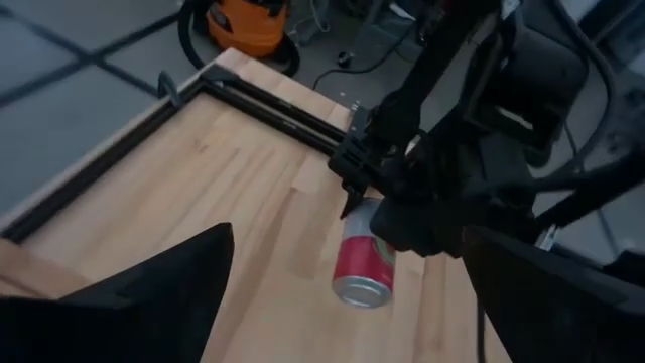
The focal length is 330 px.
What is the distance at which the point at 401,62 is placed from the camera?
9.844 ft

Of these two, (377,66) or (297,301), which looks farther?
(377,66)

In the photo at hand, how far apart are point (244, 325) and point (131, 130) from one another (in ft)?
1.142

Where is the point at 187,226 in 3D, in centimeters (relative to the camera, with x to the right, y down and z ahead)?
(-19.6, 6.0, 46.7)

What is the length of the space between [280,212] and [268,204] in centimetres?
2.4

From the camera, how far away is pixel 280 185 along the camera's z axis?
0.575 metres

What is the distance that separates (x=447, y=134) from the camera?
11.16 inches

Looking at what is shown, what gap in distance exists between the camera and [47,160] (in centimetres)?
127.3

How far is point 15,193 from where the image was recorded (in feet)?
3.800

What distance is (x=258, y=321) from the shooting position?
16.66 inches

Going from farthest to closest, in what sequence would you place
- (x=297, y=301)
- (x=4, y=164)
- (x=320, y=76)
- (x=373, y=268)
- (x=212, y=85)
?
(x=320, y=76) → (x=4, y=164) → (x=212, y=85) → (x=297, y=301) → (x=373, y=268)

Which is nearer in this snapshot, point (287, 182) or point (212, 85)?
point (287, 182)

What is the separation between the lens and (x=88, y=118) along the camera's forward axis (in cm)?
145.7

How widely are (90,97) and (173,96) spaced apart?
1.310 meters

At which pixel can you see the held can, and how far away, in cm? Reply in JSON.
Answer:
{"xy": [363, 266], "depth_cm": 33.6}

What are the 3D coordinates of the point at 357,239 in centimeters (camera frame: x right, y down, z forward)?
(3.6, 6.1, 36.1)

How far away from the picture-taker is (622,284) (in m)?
0.066

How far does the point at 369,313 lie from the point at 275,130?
1.249 ft
